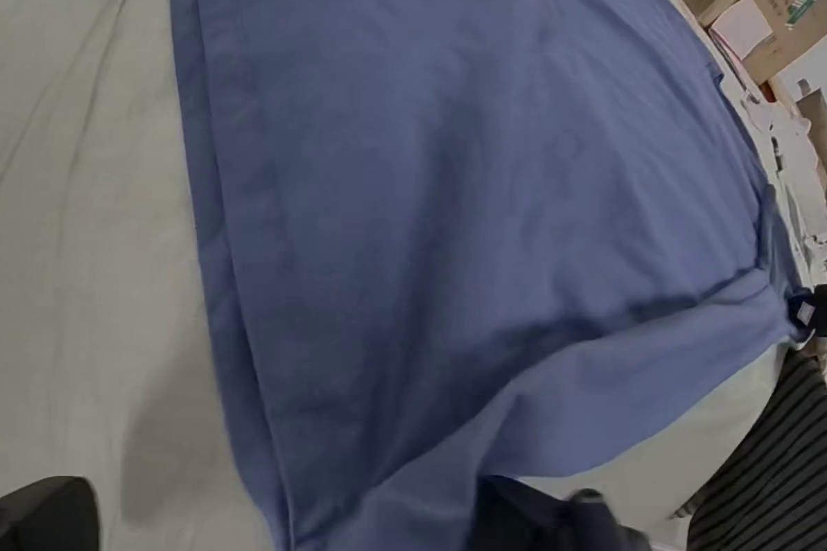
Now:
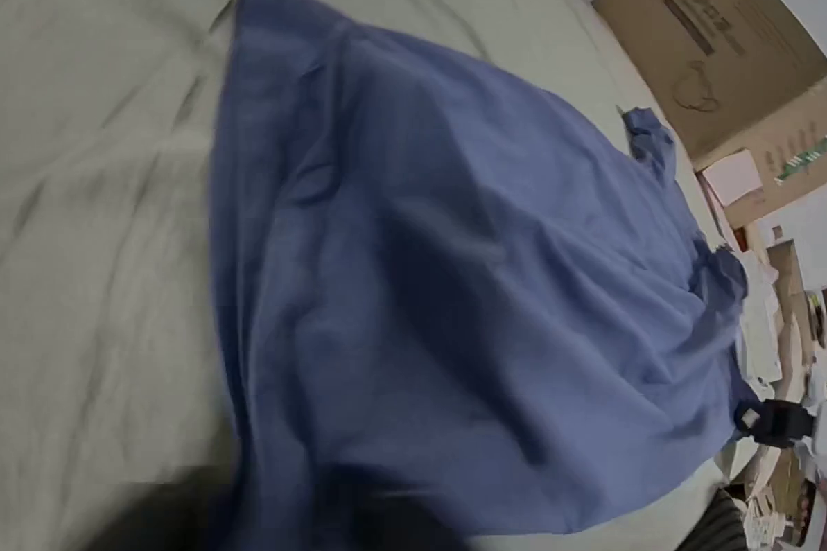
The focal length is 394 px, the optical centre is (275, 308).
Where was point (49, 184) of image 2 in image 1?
[10, 170]
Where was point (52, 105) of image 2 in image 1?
[2, 104]
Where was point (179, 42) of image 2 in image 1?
[105, 11]
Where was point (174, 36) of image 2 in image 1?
[99, 8]
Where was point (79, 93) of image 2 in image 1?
[23, 86]
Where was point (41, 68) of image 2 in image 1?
out of view
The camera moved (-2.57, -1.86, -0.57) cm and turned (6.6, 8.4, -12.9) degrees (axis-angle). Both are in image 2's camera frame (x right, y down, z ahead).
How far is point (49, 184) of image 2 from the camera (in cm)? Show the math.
Match in image 1: (10, 170)
Lens distortion: too large to triangulate
Estimated depth: about 11.9 cm
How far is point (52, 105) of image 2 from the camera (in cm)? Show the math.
Match in image 1: (2, 104)
Lens distortion: too large to triangulate
Estimated depth: about 12.7 cm
